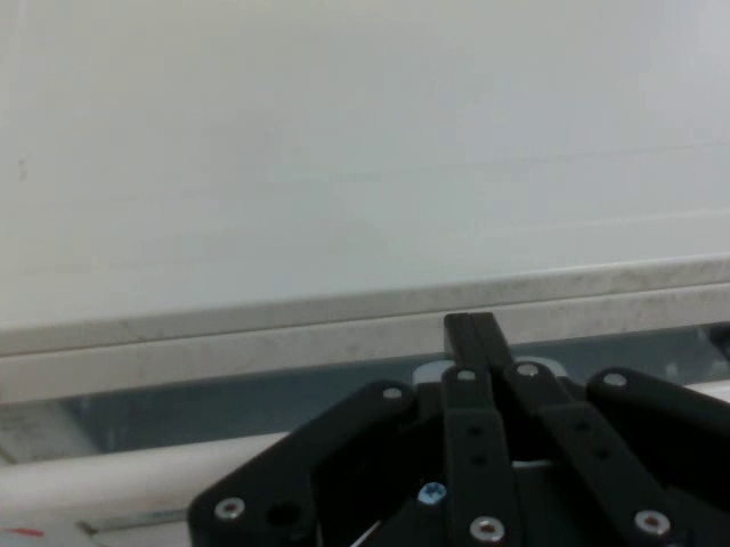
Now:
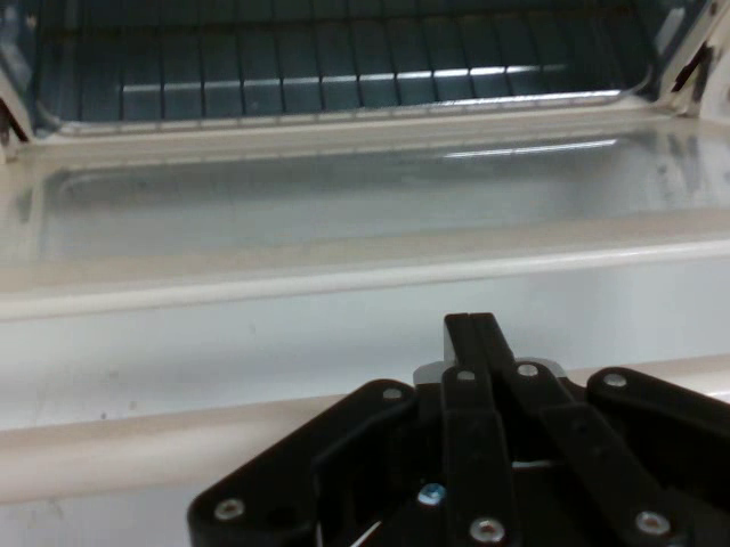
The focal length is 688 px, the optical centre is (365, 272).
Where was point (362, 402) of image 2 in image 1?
on the gripper
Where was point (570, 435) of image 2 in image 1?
on the gripper
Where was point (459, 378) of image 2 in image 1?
on the gripper
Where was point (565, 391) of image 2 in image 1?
on the gripper
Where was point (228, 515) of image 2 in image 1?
on the gripper
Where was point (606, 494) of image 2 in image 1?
on the gripper
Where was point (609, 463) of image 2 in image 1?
on the gripper
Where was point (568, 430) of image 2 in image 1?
on the gripper
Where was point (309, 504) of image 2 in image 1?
on the gripper
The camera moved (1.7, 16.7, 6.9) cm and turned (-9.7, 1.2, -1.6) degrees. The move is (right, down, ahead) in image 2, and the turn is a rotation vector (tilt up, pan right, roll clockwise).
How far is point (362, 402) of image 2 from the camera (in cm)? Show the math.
Match in image 1: it moves with the camera, so can't triangulate
Estimated depth ≈ 13.7 cm
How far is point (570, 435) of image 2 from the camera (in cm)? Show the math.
Match in image 1: it moves with the camera, so can't triangulate
Estimated depth ≈ 11.5 cm
